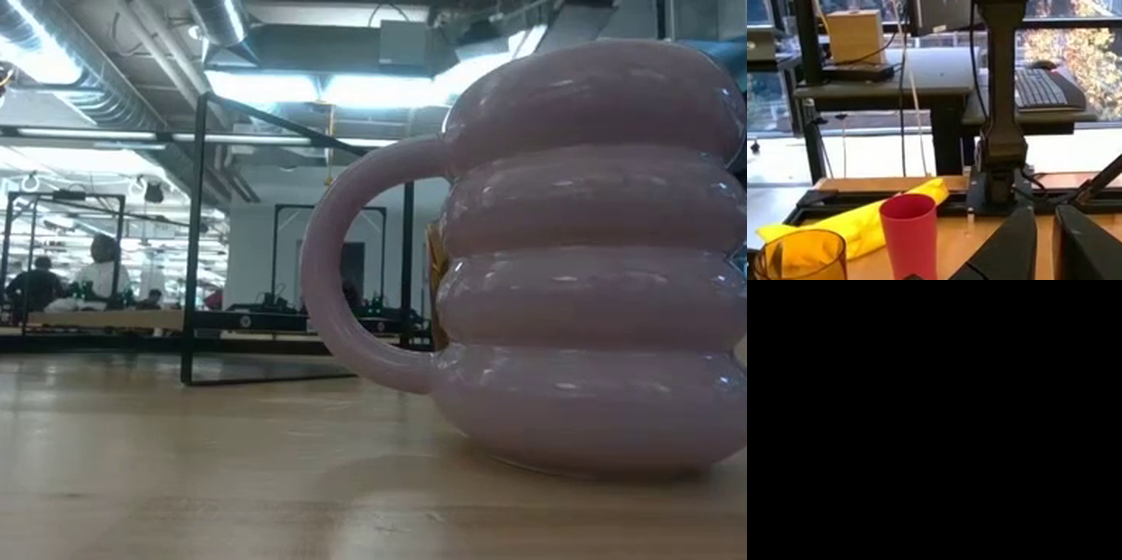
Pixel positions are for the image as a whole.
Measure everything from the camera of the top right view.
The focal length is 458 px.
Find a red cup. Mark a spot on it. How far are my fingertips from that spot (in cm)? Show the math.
Where the fingertips would meet: pixel (1045, 227), depth ≈ 11.0 cm
Red cup: pixel (909, 238), depth ≈ 60.3 cm
Ahead = object depth - fingertip depth = 60.3 - 11.0 = 49.3 cm
Right of the fingertips ≈ -13.3 cm
Down from the fingertips ≈ 10.0 cm
Total distance = √(ahead² + right² + down²) = √(49.3² + (-13.3)² + 10.0²) = 52.0 cm
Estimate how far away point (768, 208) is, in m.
2.790
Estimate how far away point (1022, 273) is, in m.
0.070
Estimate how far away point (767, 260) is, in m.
0.500
